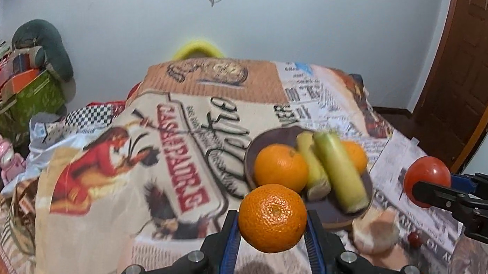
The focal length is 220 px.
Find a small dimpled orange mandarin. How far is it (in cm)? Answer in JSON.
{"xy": [272, 213], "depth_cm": 10.0}
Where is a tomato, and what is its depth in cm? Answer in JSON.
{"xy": [427, 168], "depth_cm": 15.5}
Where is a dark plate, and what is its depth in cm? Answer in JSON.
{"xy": [332, 217], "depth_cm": 25.3}
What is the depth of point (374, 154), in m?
0.380
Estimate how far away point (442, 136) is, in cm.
159.5
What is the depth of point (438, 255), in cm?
24.1
